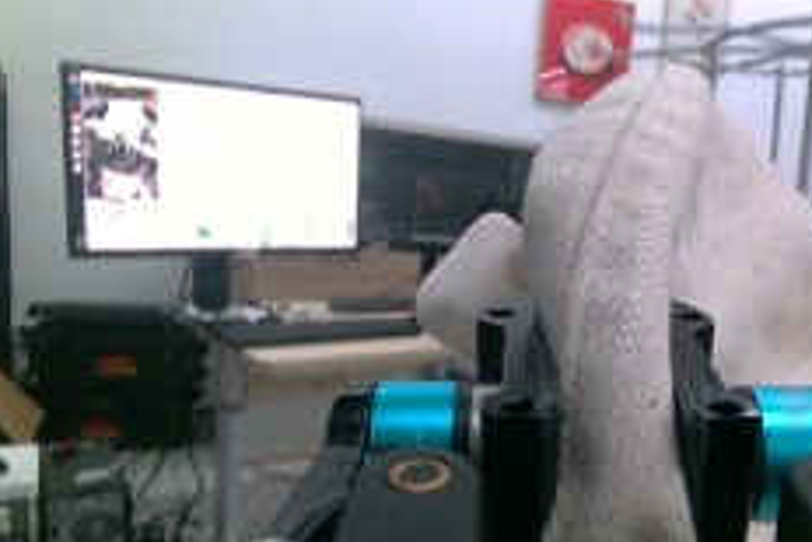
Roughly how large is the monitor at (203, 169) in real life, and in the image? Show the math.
Real size ≈ 59.9 cm
Opposite edges: (67, 158), (360, 183)
Size in the image = sqrt((360 - 67)^2 + (183 - 158)^2) = 294 px
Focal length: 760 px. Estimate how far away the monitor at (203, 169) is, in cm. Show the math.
Distance from the camera = focal length * real size / size in the image = 760 * 59.9 / 294 = 154.8 cm
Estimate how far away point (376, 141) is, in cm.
188.8
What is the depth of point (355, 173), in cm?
178.4
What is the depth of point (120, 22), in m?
2.586
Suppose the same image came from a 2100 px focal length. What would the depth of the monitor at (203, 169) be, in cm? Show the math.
Distance from the camera = focal length * real size / size in the image = 2100 * 59.9 / 294 = 427.9 cm
